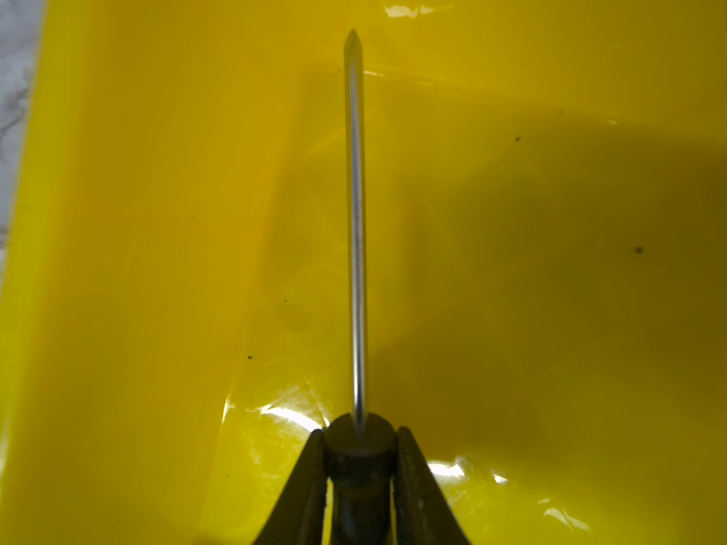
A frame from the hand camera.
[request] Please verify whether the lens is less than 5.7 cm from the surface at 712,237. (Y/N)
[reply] N
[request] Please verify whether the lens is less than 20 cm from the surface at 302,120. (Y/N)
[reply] Y
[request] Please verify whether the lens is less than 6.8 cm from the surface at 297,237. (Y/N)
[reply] N
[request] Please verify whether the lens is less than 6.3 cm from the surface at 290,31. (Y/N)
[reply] N
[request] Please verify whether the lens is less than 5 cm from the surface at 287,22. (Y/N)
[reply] N
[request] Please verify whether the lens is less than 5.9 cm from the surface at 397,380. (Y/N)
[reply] N
